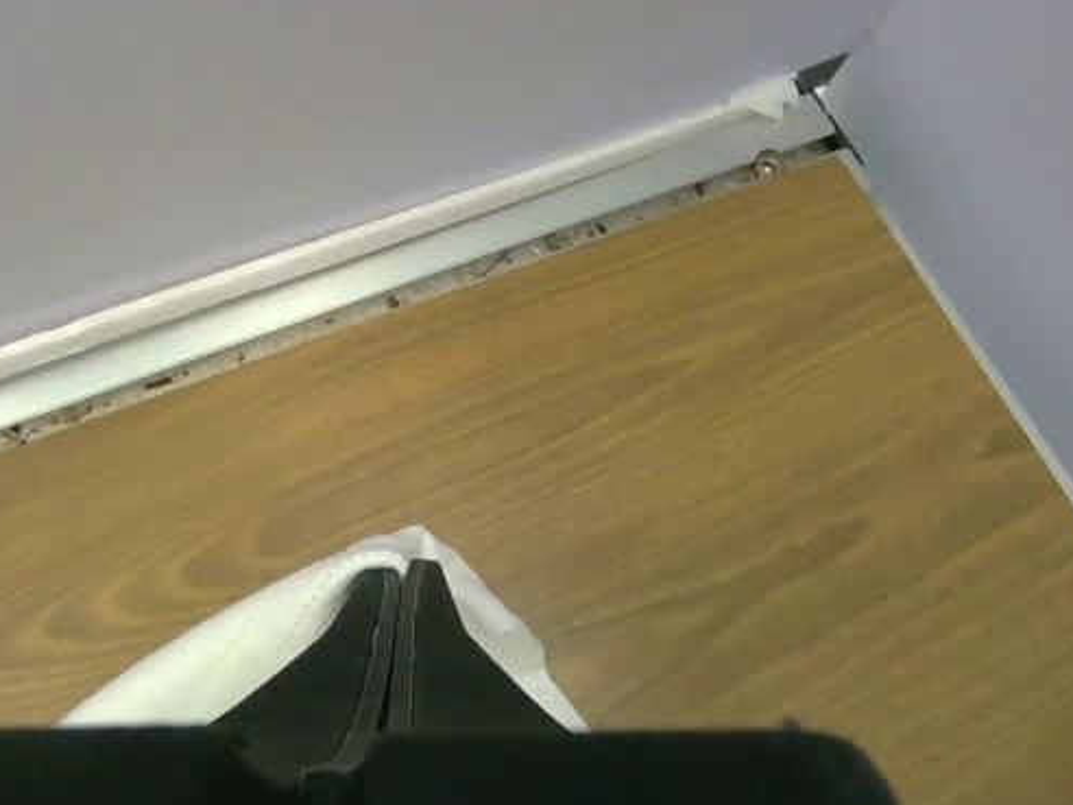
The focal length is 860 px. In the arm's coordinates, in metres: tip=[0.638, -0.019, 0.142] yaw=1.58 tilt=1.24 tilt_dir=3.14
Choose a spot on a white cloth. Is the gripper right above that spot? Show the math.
White cloth: at (219, 662)
Where the gripper would land: (403, 675)
Error right in the image: about -0.050 m
Error up in the image: about 0.000 m
Image right, in the arm's axes = (cos(yaw), sin(yaw)) = (cos(1.58), sin(1.58)) = (-0.009, 1.000)
Image up, in the arm's axes = (-sin(yaw), cos(yaw)) = (-1.000, -0.009)
Move = error right * image right + error up * image up = -0.050 * (-0.009, 1.000) + 0.000 * (-1.000, -0.009) = (0.000, -0.050) m
Goal = tip + move = (0.638, -0.019) + (0.000, -0.050) = (0.638, -0.069) m
Distance to move = sqrt(0.000^2 + (-0.050)^2) = 0.050 m
Lined up (within 0.02 m)? 0.050 >= 0.02, so no
